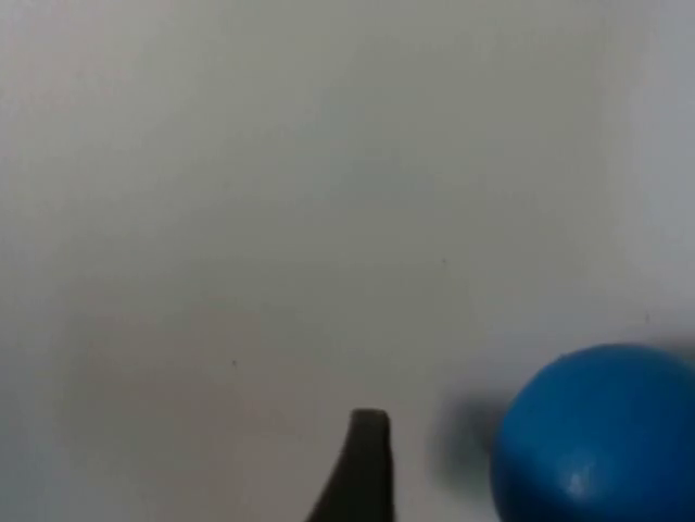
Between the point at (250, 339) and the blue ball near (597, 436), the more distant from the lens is the point at (250, 339).
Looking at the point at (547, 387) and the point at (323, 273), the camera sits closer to the point at (547, 387).
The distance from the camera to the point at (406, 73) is 12.8 centimeters.
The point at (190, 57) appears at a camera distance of 12.8 centimeters.
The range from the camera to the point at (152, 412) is 14.3 centimeters.
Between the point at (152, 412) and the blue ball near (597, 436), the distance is 9.0 centimeters.
